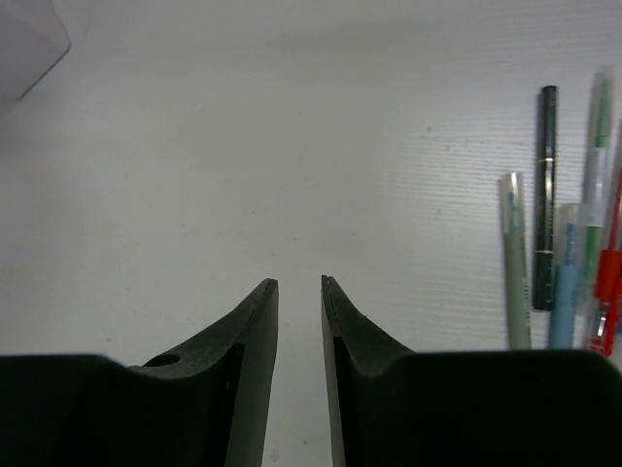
As the camera sees it, are both 'the gripper isn't left of the light blue pen at [567, 262]' and 'the light blue pen at [567, 262] isn't right of the gripper' true? No.
Going by the picture, should the grey-green pen at [510, 184] be shifted right or left to make it more off-centre? Right.
When packing items in order from the camera's right side to its left side, would the gripper be packed before the light blue pen at [567, 262]? No.
Is a right pan the correct fix for the green pen at [597, 167] being off-centre? Yes.
